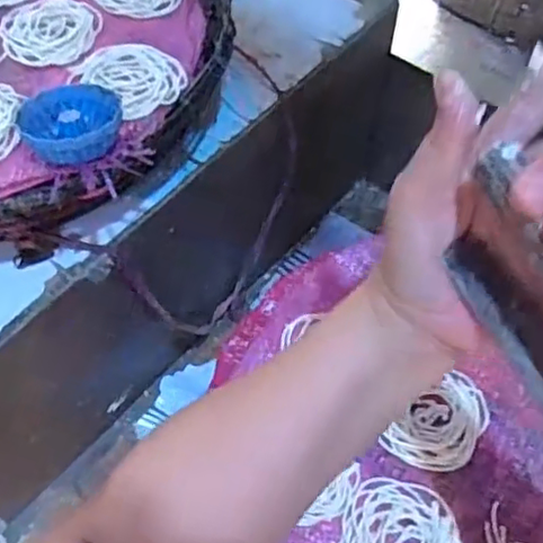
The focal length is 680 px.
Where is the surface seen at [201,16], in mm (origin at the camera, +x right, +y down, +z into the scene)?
(-50, -179, 478)

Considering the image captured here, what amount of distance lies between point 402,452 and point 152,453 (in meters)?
0.17

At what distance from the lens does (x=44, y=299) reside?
43.3cm

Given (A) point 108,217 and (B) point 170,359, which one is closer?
(A) point 108,217

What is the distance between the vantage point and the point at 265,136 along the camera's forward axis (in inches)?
21.27

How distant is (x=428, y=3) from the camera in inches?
32.36

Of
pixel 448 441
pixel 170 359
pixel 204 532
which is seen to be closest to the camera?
pixel 204 532

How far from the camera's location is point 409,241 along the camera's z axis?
11.58 inches

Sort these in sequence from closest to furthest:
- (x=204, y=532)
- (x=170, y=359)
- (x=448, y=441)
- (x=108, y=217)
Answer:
(x=204, y=532)
(x=448, y=441)
(x=108, y=217)
(x=170, y=359)

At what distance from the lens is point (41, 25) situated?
46.0 centimetres

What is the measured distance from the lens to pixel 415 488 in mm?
400

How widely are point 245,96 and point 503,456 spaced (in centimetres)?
31.4

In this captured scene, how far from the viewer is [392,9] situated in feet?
1.98

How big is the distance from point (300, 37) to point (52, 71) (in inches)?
8.51

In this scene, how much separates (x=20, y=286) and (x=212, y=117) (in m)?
0.19

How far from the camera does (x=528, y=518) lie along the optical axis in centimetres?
39.1

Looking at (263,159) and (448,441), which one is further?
(263,159)

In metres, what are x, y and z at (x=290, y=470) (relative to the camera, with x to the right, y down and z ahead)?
(0.008, 0.087, 0.296)

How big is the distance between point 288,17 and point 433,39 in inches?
10.80

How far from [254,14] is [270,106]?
0.09m

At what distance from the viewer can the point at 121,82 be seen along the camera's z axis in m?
0.43

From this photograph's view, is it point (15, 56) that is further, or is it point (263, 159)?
point (263, 159)

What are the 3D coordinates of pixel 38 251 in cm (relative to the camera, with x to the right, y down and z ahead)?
(-15.7, -1.3, 44.7)
